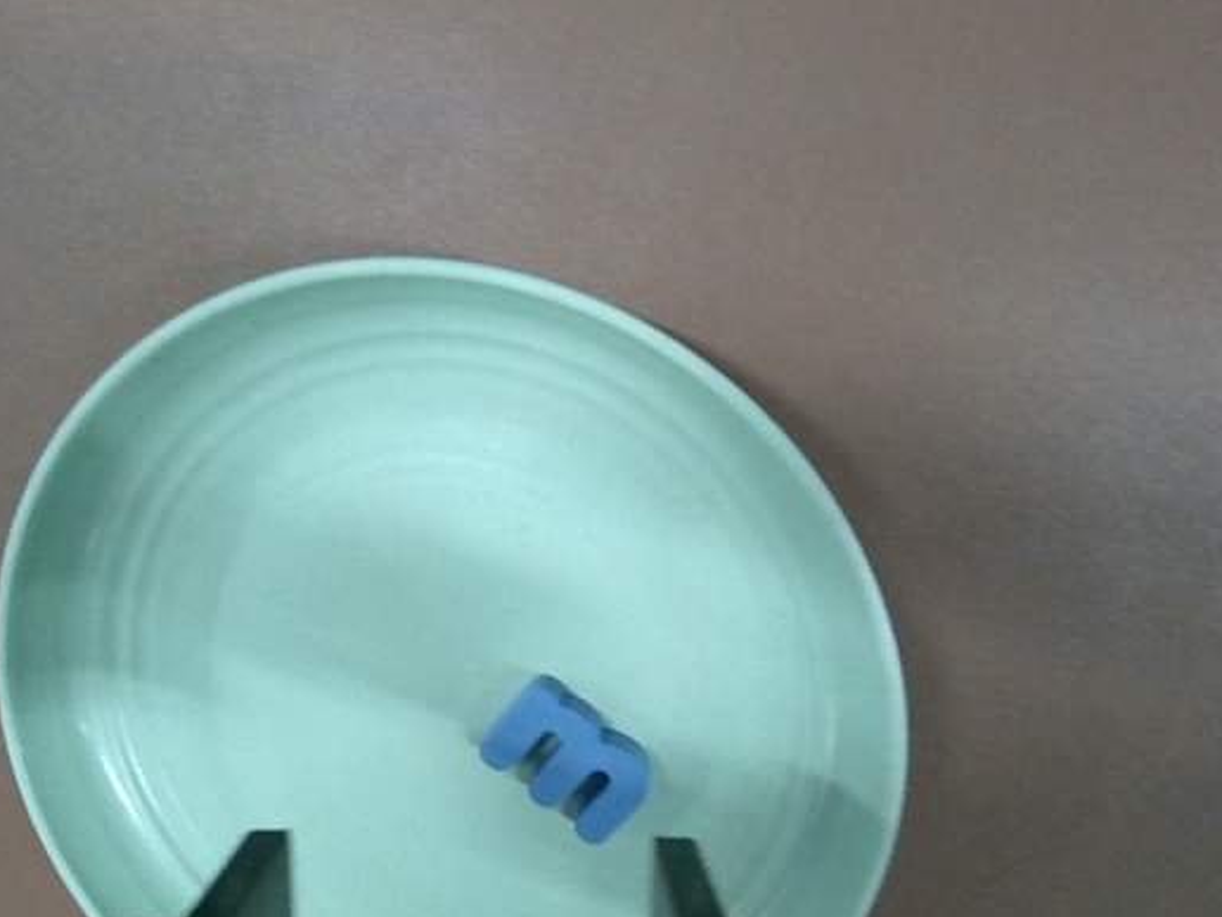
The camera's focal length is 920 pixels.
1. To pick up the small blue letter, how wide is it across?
The small blue letter measures 2.6 centimeters across.
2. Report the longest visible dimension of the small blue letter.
The length of the small blue letter is about 3.7 centimeters.
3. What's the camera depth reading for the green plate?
The camera sees the green plate at a depth of 20.8 centimeters.
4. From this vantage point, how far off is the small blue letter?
Relative to the camera, the small blue letter sits at a depth of 20.5 centimeters.
